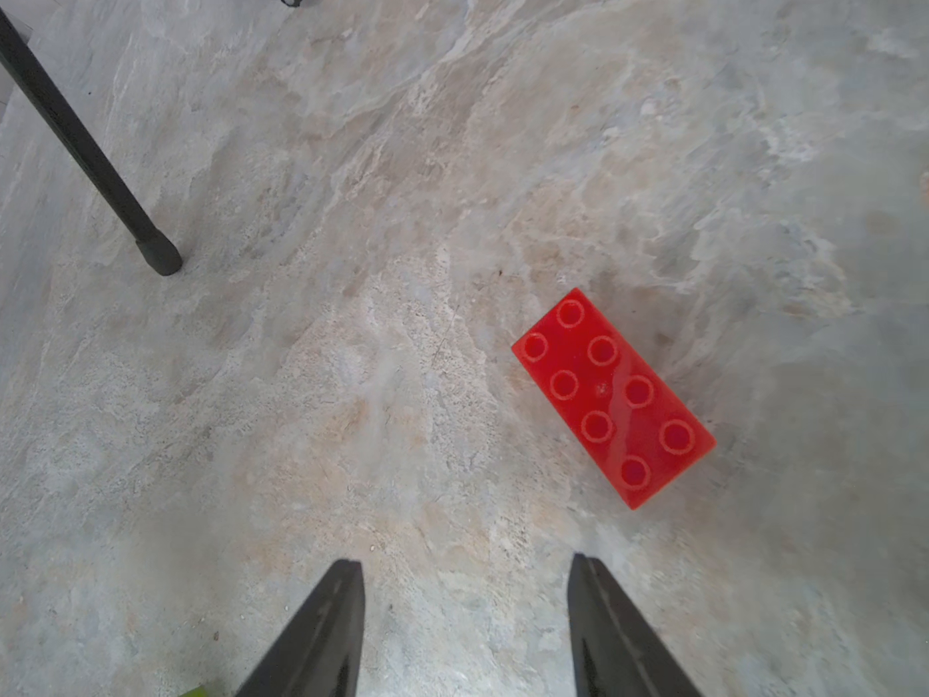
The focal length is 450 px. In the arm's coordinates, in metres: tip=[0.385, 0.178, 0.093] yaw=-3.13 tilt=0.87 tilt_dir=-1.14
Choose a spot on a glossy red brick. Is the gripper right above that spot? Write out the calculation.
Glossy red brick: pixel (640, 434)
Spot straight below the gripper: (558, 536)
Error right in the picture ≈ 0.033 m
Error up in the picture ≈ 0.031 m
Picture right, in the arm's axes = (cos(yaw), sin(yaw)) = (cos(-3.13), sin(-3.13)) = (-1.000, -0.012)
Picture up, in the arm's axes = (-sin(yaw), cos(yaw)) = (0.012, -1.000)
Move = error right × picture right + error up × picture up = 0.033 × (-1.000, -0.012) + 0.031 × (0.012, -1.000) = (-0.033, -0.031) m
Goal = tip + move = (0.385, 0.178) + (-0.033, -0.031) = (0.352, 0.147) m
Length of the move = √((-0.033)² + (-0.031)²) = 0.045 m
Lined up (within 0.02 m)? 0.045 ≥ 0.02, so no
